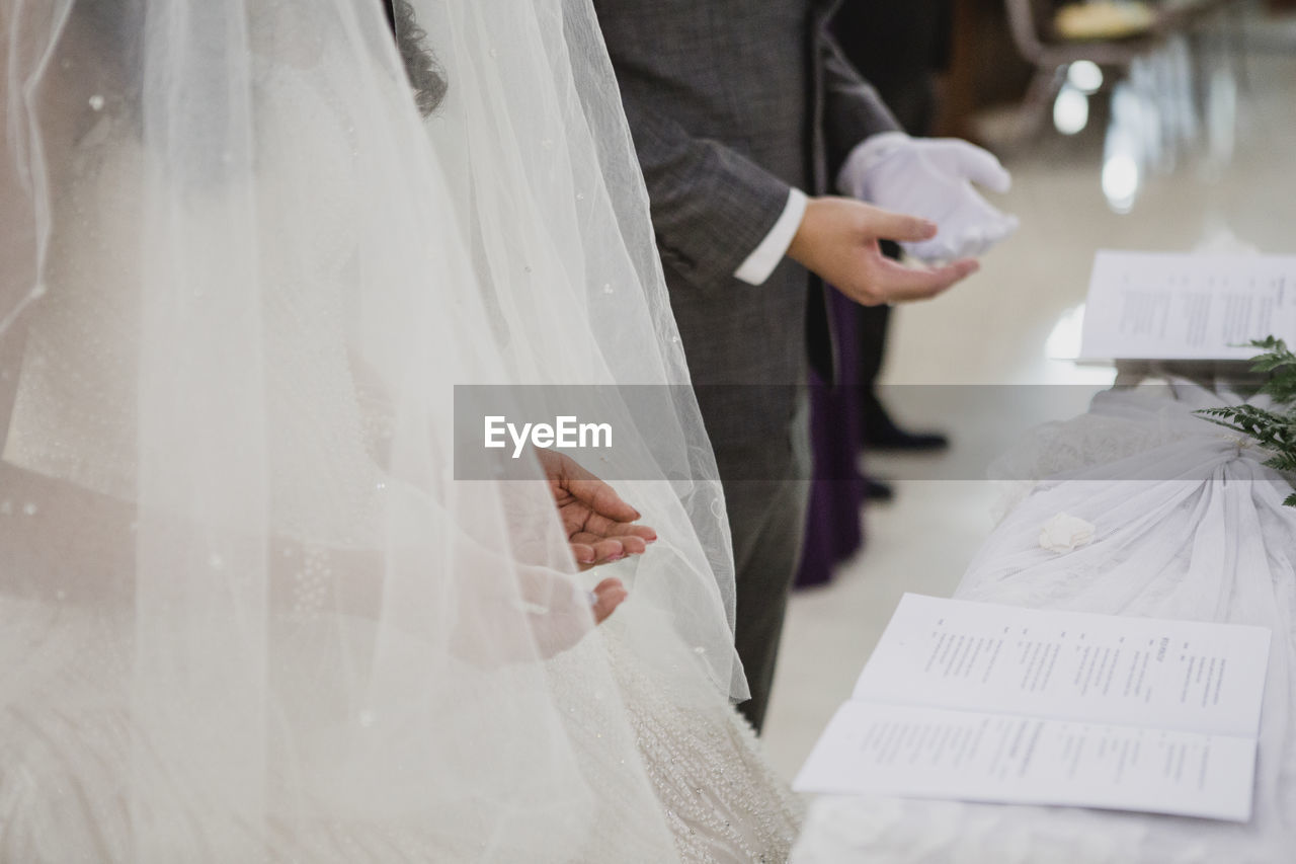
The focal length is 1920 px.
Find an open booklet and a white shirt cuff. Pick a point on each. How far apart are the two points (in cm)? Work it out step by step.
Open booklet: pixel (1050, 711), depth ≈ 119.9 cm
White shirt cuff: pixel (774, 241), depth ≈ 172.9 cm
Difference across the image ≈ 37.2 cm
Depth difference = 172.9 - 119.9 = 53.0 cm
Distance = sqrt(difference across the image^2 + depth difference^2) = sqrt(37.2^2 + 53.0^2) = 64.8 cm
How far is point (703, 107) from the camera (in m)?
1.750
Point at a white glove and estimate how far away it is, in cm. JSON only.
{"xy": [932, 189], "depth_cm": 182.1}
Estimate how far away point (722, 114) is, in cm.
175.8
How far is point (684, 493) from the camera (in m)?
1.485
